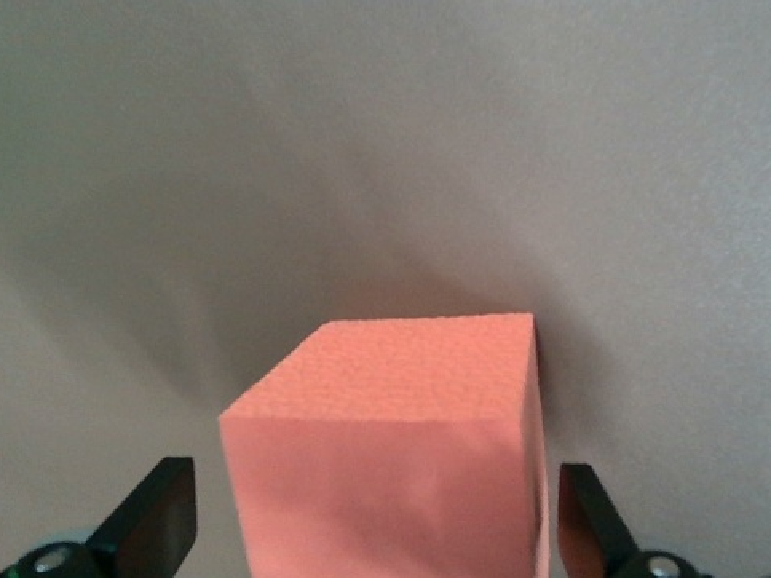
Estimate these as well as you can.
1. From the wrist cam's point of view, where is the orange block relative to the gripper's aim, horizontally and vertically?
0.2in right; 1.3in up.
